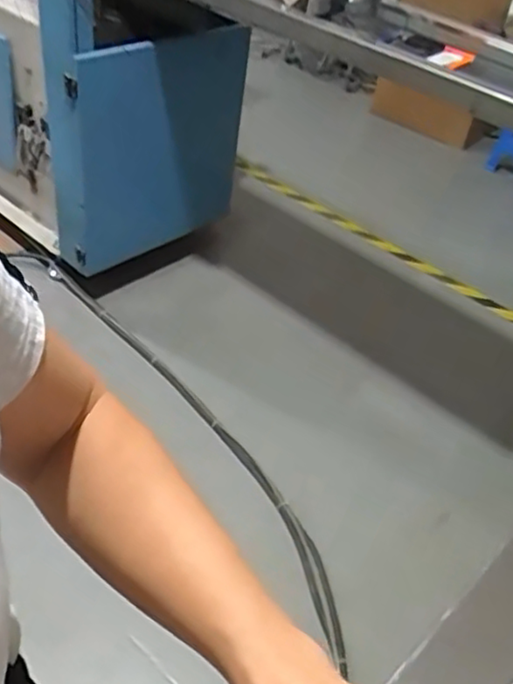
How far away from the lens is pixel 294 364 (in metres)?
2.216

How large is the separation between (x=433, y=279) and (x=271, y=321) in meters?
0.699

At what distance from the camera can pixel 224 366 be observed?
88.55 inches

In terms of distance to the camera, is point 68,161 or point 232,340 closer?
point 68,161

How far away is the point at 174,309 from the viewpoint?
226.7cm

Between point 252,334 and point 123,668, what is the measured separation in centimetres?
121.3

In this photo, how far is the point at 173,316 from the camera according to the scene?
225.6 cm

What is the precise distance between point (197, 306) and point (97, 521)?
75.75 inches

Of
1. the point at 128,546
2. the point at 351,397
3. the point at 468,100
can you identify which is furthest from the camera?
the point at 351,397

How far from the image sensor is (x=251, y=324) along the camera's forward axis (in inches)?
88.84

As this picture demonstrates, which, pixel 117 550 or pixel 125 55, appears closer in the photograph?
pixel 117 550

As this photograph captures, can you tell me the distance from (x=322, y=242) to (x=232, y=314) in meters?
0.600

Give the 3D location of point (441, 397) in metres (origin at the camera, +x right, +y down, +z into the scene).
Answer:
(0.603, 0.183, 2.173)

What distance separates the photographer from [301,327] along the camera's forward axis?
2.208 m

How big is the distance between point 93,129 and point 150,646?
4.000 ft

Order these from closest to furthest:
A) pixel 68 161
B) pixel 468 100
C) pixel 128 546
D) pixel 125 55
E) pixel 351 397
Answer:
1. pixel 128 546
2. pixel 468 100
3. pixel 125 55
4. pixel 68 161
5. pixel 351 397

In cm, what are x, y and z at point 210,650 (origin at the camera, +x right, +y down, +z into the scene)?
(-2.3, 15.0, 31.9)

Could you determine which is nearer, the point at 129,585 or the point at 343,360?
the point at 129,585

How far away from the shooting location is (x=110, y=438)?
0.373 metres

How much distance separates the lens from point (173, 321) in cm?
225.5

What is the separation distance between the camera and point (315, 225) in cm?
268.3

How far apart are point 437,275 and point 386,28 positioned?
3.916ft

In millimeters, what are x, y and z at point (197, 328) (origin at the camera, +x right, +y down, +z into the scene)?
(-205, -47, 2252)
